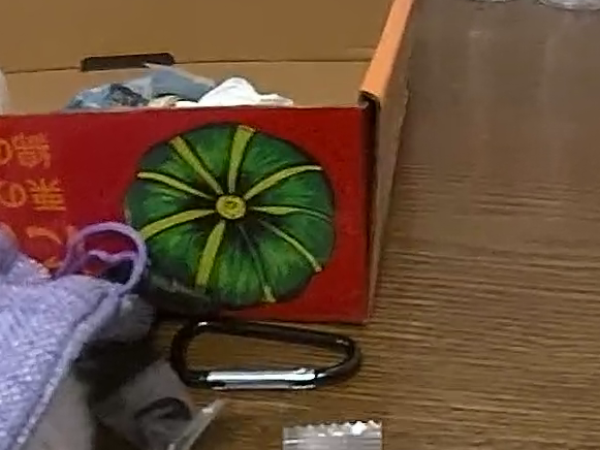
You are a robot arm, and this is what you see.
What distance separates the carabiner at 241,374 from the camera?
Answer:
20.8 centimeters
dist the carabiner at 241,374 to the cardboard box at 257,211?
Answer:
4.4 centimeters
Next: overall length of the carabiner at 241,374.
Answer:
5.4 centimeters
